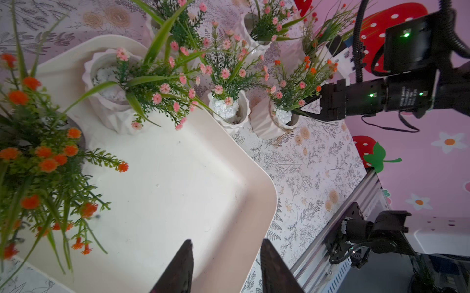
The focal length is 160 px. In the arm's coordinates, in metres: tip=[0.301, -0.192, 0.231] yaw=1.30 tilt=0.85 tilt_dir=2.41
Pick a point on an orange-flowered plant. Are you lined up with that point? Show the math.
Orange-flowered plant: pixel (38, 152)
Spot straight below the gripper: (173, 215)
Gap right in the image: about -0.123 m
Gap up in the image: about 0.056 m
Image right, in the arm's axes = (cos(yaw), sin(yaw)) = (cos(1.30), sin(1.30)) = (0.267, 0.964)
Image up, in the arm's axes = (-sin(yaw), cos(yaw)) = (-0.964, 0.267)
Move = gap right * image right + gap up * image up = -0.123 * (0.267, 0.964) + 0.056 * (-0.964, 0.267) = (-0.087, -0.104) m
New position = tip + move = (0.301, -0.192) + (-0.087, -0.104) = (0.214, -0.296) m
Length of the move = sqrt((-0.087)^2 + (-0.104)^2) = 0.136 m
Lined up (within 0.02 m)? 0.136 >= 0.02, so no
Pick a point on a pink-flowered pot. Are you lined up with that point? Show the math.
Pink-flowered pot: pixel (109, 106)
Spot straight below the gripper: (173, 215)
Gap right in the image: about -0.098 m
Gap up in the image: about 0.129 m
Image right, in the arm's axes = (cos(yaw), sin(yaw)) = (cos(1.30), sin(1.30)) = (0.267, 0.964)
Image up, in the arm's axes = (-sin(yaw), cos(yaw)) = (-0.964, 0.267)
Move = gap right * image right + gap up * image up = -0.098 * (0.267, 0.964) + 0.129 * (-0.964, 0.267) = (-0.151, -0.060) m
New position = tip + move = (0.301, -0.192) + (-0.151, -0.060) = (0.150, -0.252) m
Length of the move = sqrt((-0.151)^2 + (-0.060)^2) = 0.162 m
Lined up (within 0.02 m)? 0.162 >= 0.02, so no
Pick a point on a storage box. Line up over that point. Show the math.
Storage box: pixel (165, 177)
Spot straight below the gripper: (173, 215)
Gap right in the image: about -0.019 m
Gap up in the image: about 0.059 m
Image right, in the arm's axes = (cos(yaw), sin(yaw)) = (cos(1.30), sin(1.30)) = (0.267, 0.964)
Image up, in the arm's axes = (-sin(yaw), cos(yaw)) = (-0.964, 0.267)
Move = gap right * image right + gap up * image up = -0.019 * (0.267, 0.964) + 0.059 * (-0.964, 0.267) = (-0.062, -0.003) m
New position = tip + move = (0.301, -0.192) + (-0.062, -0.003) = (0.239, -0.195) m
Length of the move = sqrt((-0.062)^2 + (-0.003)^2) = 0.062 m
Lined up before moving (within 0.02 m)? 0.062 >= 0.02, so no
